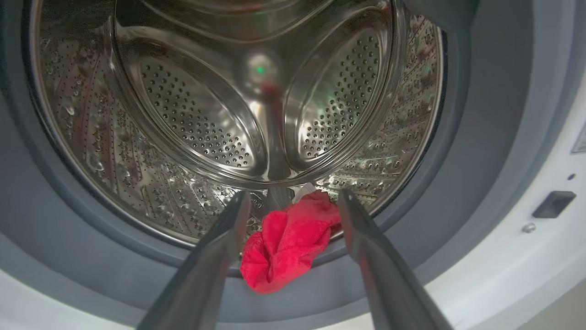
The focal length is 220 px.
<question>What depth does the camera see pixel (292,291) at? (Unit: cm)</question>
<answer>21.4</answer>
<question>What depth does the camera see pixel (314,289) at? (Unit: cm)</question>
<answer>21.5</answer>
